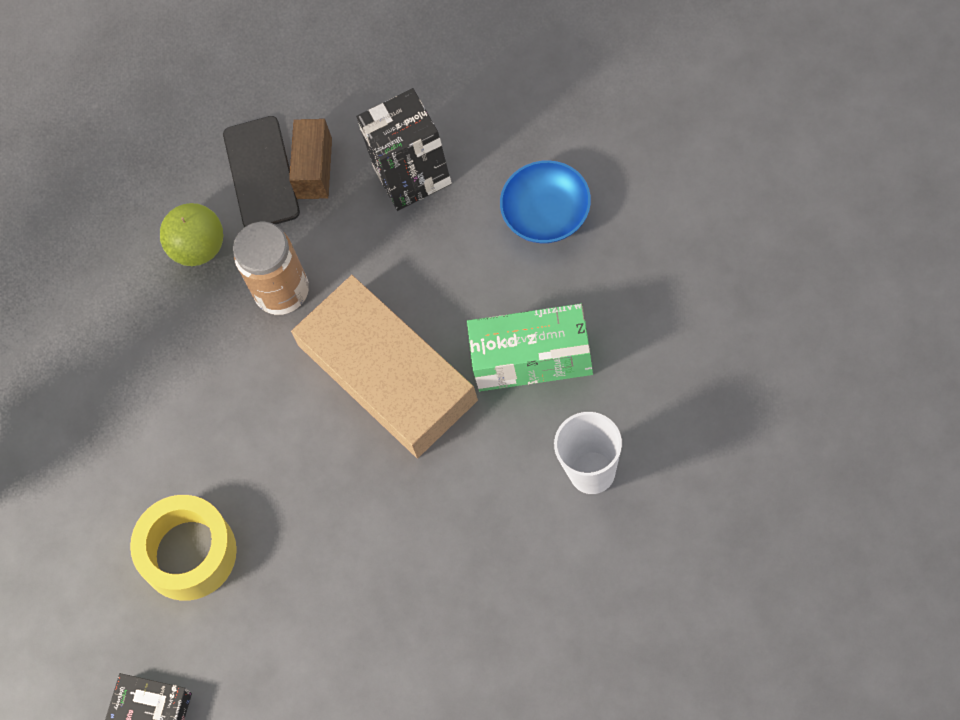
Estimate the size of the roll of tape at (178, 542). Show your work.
True size ≈ 12.0 cm
Endpoints: (146, 510), (220, 584)
Size in the image = √((220 − 146)² + (584 − 510)²) = 105 px
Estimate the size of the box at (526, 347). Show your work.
True size ≈ 13.3 cm
Endpoints: (471, 356), (587, 339)
Size in the image = √((587 − 471)² + (356 − 339)²) = 117 px
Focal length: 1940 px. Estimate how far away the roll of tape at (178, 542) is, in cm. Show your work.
Depth = focal length × true size / size in the image = 1940 × 12.0 / 105 = 221.7 cm
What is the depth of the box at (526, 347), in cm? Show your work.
Depth = focal length × true size / size in the image = 1940 × 13.3 / 117 = 220.5 cm
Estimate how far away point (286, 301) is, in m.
2.292
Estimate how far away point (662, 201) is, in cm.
233.0
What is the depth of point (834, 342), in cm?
224.0
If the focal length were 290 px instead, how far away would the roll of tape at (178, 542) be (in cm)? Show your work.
Depth = focal length × true size / size in the image = 290 × 12.0 / 105 = 33.1 cm
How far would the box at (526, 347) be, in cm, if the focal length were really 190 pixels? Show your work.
Depth = focal length × true size / size in the image = 190 × 13.3 / 117 = 21.6 cm
